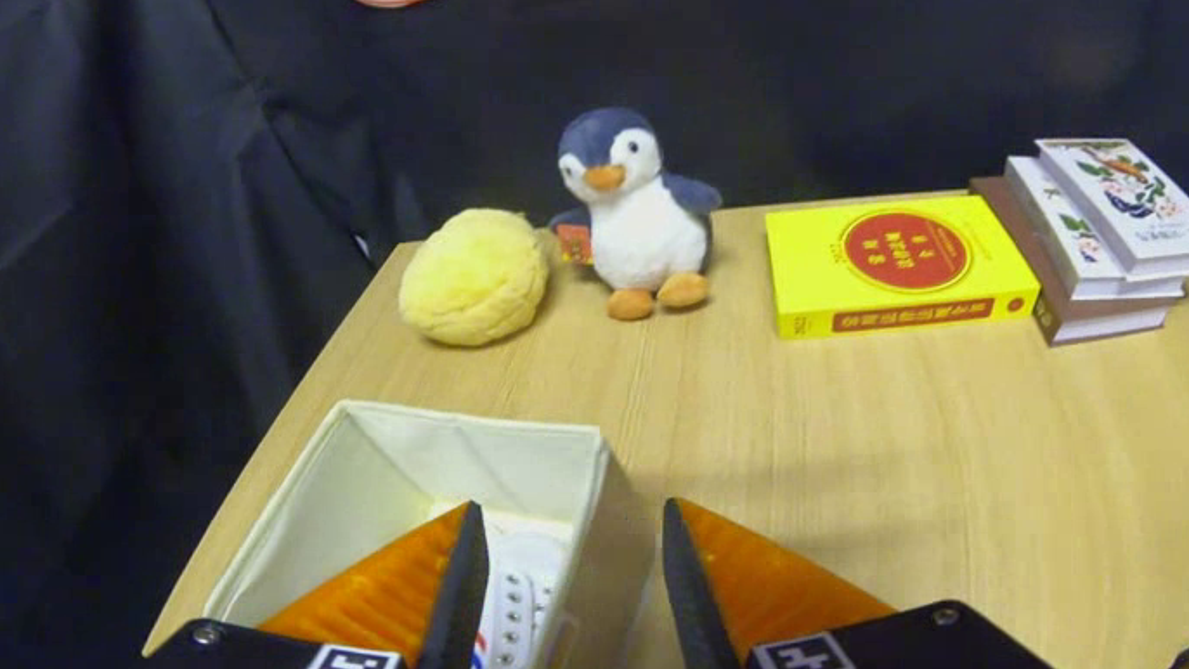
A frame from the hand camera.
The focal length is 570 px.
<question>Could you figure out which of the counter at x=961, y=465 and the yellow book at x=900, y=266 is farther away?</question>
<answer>yellow book</answer>
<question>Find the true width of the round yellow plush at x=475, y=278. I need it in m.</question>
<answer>0.156</answer>
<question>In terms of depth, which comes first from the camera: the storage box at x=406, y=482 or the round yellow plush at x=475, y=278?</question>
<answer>storage box</answer>
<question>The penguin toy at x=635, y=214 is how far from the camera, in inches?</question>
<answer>22.4</answer>
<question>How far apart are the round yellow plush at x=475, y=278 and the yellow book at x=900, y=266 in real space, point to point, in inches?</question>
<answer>16.9</answer>
